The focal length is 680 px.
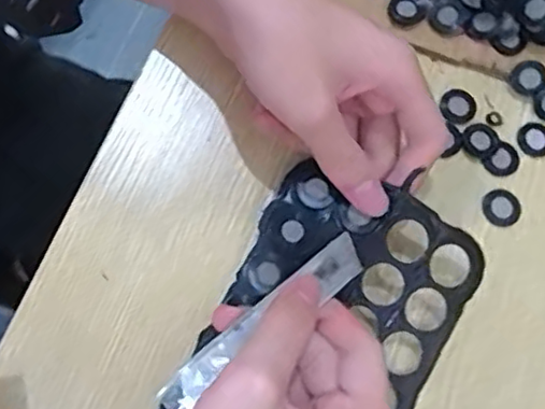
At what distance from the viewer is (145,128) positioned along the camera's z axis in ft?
1.102

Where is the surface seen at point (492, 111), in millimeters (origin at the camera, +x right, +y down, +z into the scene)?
(115, -50, 365)

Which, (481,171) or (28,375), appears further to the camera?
(481,171)

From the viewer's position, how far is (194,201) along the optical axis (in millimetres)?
333

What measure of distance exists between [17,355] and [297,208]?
0.469ft

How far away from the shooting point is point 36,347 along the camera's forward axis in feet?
0.992

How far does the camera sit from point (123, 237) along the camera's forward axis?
1.063 feet

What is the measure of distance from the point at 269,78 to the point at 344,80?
0.116ft

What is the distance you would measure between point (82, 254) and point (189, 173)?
65mm

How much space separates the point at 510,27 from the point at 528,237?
110 millimetres

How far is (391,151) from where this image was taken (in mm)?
327

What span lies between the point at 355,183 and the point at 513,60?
0.409ft

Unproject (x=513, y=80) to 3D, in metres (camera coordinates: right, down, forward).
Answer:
(0.127, -0.067, 0.369)

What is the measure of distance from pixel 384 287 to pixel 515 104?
0.122 m

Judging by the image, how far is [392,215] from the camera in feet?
1.037

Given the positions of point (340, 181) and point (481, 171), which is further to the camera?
point (481, 171)

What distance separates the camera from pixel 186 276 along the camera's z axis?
12.80 inches

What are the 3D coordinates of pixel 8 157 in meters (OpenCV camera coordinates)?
(-0.215, -0.038, 0.529)

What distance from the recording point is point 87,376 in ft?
0.998

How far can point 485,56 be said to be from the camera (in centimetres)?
36.8
